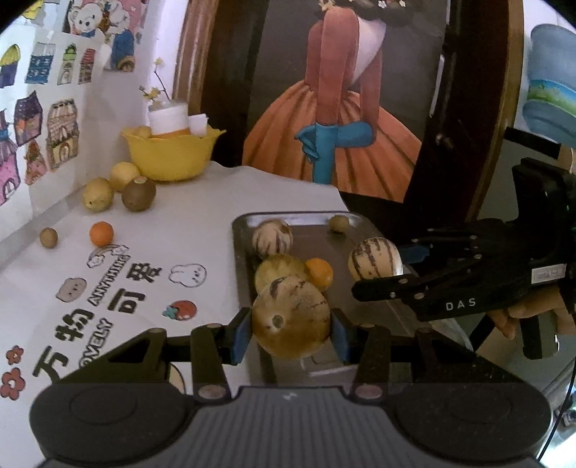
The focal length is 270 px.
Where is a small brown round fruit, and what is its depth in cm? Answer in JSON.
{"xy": [291, 312], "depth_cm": 13.7}
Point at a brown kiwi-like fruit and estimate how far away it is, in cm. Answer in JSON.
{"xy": [139, 194], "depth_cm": 34.6}
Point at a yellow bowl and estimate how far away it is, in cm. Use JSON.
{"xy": [176, 158], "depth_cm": 43.7}
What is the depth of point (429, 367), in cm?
6.5
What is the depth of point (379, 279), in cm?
20.4
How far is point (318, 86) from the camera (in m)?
0.711
